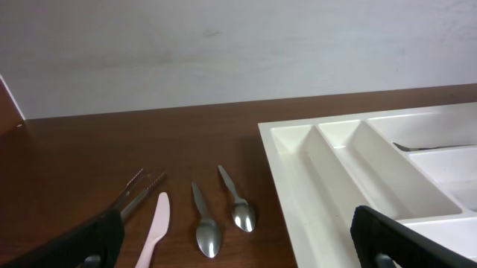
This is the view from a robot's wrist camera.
Q: What horizontal direction, left or right, takes the pink knife seen at <159, 225> to the tray seen at <340, 167> in this picture? Return JSON.
A: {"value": "right"}
Q: I need the pink knife seen at <159, 225> at the spoon seen at <242, 212>. Do I move it left or right in the picture? Return JSON.
A: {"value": "right"}
Q: In the image, is the tray seen at <340, 167> down or up with respect to the spoon seen at <242, 212>? Return JSON.
A: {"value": "up"}
